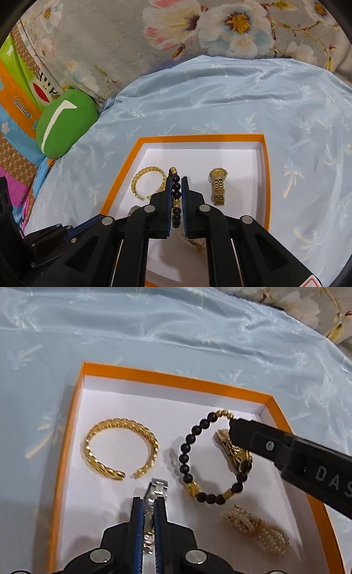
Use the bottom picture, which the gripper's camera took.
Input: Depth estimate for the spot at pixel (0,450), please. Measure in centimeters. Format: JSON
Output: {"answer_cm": 17.1}
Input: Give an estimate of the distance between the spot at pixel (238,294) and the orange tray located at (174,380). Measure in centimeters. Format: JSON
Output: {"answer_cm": 34.7}
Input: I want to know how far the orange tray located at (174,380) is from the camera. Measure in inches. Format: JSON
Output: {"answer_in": 10.0}
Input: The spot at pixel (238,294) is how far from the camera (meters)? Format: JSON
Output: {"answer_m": 0.480}
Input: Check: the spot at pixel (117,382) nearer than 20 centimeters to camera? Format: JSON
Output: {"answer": false}
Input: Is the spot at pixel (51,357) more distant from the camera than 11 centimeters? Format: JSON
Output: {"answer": true}
